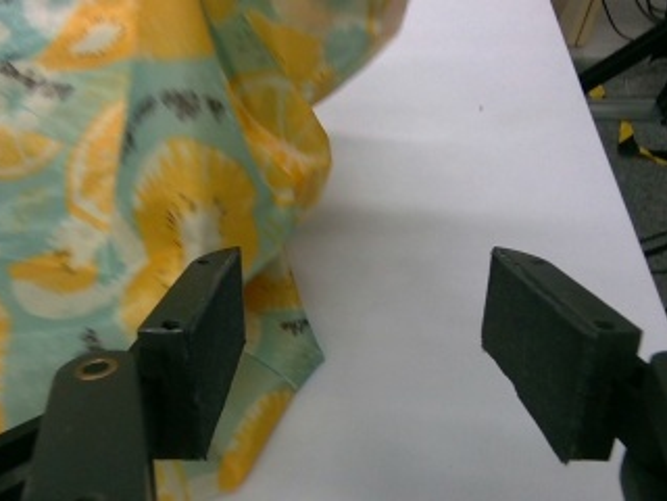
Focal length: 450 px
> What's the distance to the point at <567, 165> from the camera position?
The camera is 8.4 inches from the point at <567, 165>.
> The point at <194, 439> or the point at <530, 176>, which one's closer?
Closer: the point at <194, 439>
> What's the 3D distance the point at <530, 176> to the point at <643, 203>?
That's roughly 43.1 inches.
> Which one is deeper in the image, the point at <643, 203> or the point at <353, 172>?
It would be the point at <643, 203>.
